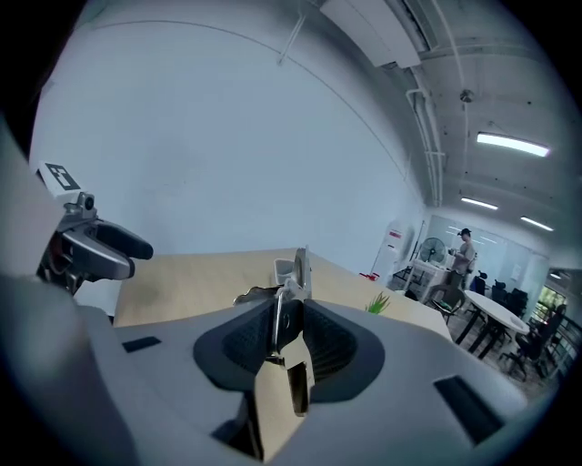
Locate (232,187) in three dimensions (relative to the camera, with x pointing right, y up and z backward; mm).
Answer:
(-338, 252, -742)

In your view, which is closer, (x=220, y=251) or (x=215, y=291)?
(x=215, y=291)

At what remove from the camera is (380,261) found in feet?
6.935

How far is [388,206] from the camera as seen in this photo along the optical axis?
1905 mm

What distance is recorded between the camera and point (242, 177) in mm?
752

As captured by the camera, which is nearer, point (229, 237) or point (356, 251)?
point (229, 237)

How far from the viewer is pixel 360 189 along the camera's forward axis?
1.374m

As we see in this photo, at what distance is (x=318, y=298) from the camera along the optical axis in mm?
464

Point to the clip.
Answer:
[289, 306]

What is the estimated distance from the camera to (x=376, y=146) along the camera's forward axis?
135.3 cm

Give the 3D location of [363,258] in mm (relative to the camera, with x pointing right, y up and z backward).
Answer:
(1056, -399, -1845)

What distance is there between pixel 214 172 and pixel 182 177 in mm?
174

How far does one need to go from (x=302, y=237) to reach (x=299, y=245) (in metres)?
0.071

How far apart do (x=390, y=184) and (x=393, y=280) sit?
2.613 meters

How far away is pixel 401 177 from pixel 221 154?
2.762 metres

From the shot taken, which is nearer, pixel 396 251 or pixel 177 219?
pixel 177 219

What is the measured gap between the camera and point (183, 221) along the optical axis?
644 millimetres

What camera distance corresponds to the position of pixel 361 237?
1640 millimetres
